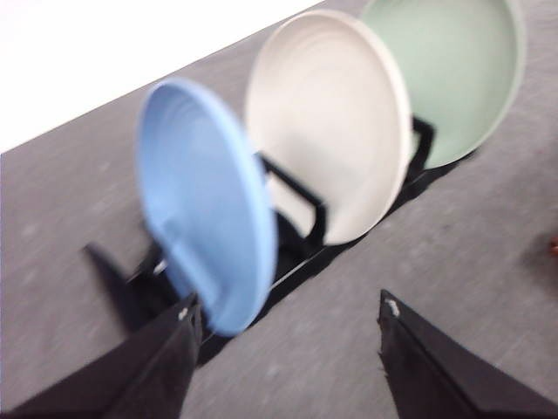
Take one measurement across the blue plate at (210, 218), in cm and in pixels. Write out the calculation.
Actual span ≈ 19.2 cm
Opposite edges: (177, 80), (237, 333)
Span in the image = sqrt((237 - 177)^2 + (333 - 80)^2) = 260 px
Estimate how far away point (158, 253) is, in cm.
38.2
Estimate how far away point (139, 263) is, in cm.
42.7
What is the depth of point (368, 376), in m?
0.320
